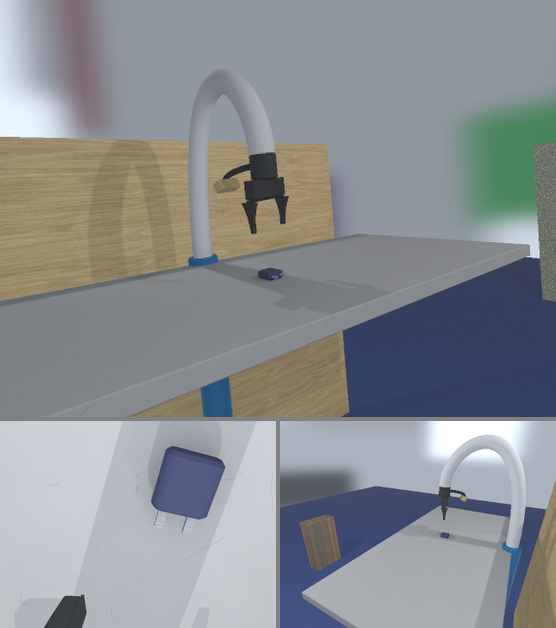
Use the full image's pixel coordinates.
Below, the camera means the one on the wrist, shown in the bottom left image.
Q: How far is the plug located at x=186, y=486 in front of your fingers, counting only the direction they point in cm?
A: Around 9.5 centimeters
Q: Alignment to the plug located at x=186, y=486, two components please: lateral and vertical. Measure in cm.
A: Left: 0.2 centimeters and up: 1.1 centimeters
